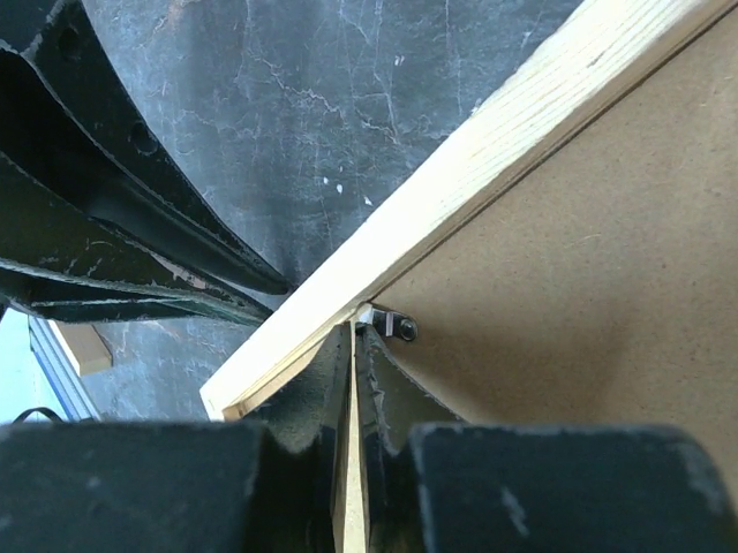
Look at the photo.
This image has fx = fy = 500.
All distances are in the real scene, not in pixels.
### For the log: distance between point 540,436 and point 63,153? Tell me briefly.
The distance is about 14.0 centimetres.

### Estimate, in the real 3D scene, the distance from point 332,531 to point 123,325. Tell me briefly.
About 33.0 centimetres, straight-line.

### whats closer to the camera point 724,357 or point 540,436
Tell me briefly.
Pretty sure it's point 540,436.

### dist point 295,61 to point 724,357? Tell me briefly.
Roughly 15.1 centimetres in a straight line.

